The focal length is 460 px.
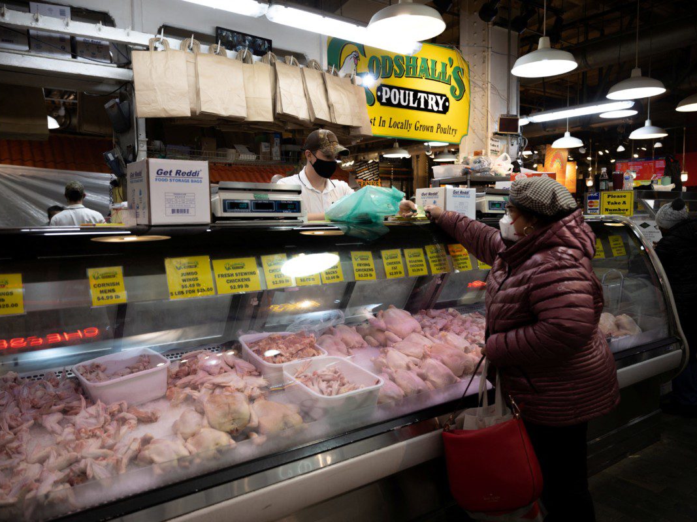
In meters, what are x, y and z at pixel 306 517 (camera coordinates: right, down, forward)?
(-0.19, 1.12, 2.01)

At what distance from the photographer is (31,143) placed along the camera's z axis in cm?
775

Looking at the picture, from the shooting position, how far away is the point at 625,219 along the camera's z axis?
3.71m

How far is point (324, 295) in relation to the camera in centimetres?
290

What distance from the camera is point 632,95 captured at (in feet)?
22.7

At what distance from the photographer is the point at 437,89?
6.94m

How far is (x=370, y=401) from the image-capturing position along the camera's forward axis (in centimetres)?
220

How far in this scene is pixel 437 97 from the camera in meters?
6.95

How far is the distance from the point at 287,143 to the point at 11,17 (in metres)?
3.59

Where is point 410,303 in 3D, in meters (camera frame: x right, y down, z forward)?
(0.44, 0.30, 3.31)

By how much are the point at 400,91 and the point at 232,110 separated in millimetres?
2828

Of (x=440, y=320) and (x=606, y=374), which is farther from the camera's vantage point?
(x=440, y=320)

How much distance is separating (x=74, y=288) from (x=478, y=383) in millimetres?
2060

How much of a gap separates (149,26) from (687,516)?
623cm

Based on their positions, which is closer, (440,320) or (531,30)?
(440,320)

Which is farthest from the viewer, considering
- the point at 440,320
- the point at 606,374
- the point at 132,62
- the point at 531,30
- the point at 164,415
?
the point at 531,30

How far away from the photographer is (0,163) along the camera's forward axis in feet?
23.9

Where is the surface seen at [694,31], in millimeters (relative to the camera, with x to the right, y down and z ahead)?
(6516, -4325, 8941)

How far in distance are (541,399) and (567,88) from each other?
17371 mm

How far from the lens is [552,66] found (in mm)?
5070

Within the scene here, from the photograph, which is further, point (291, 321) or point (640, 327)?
point (640, 327)

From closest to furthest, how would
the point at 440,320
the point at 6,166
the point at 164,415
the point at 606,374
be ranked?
the point at 164,415
the point at 606,374
the point at 440,320
the point at 6,166

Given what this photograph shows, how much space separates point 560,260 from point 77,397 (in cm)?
216
